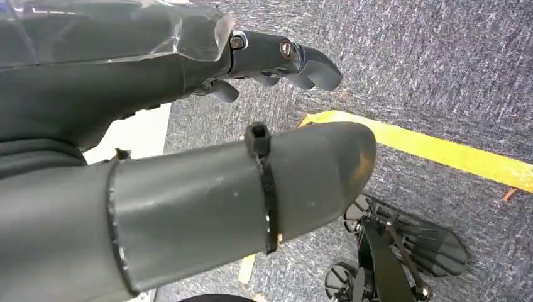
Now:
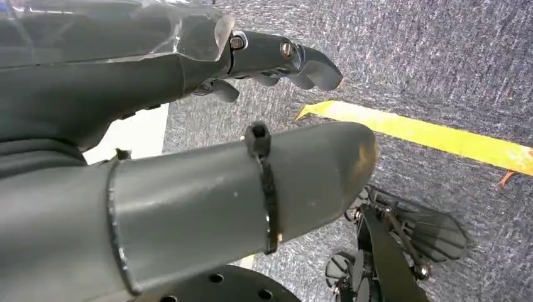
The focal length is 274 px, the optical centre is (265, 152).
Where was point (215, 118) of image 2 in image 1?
[216, 124]
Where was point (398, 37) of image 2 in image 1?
[402, 49]
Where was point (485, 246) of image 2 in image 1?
[486, 262]
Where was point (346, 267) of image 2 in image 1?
[346, 278]
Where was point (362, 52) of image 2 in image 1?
[365, 63]
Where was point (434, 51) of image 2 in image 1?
[437, 64]
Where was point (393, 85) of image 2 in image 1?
[396, 98]
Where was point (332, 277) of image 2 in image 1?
[332, 288]
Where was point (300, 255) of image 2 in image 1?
[299, 264]
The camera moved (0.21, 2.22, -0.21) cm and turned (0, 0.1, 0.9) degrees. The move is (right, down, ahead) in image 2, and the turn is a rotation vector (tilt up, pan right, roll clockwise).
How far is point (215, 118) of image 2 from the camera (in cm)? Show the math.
Match in image 1: (216, 124)
Lens distortion: small
Corrected for the turn = (216, 124) rotated by (0, -0.1, -0.9) degrees = (215, 125)
Parallax in y = 125 - 118 = 7 px, too small to triangulate
Depth ~ 96.1 cm
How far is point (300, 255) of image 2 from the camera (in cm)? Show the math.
Match in image 1: (299, 264)
Lens distortion: small
Corrected for the turn = (299, 264) rotated by (0, -0.1, -0.9) degrees = (300, 263)
Parallax in y = 263 - 255 = 8 px, too small to triangulate
Depth ~ 75.3 cm
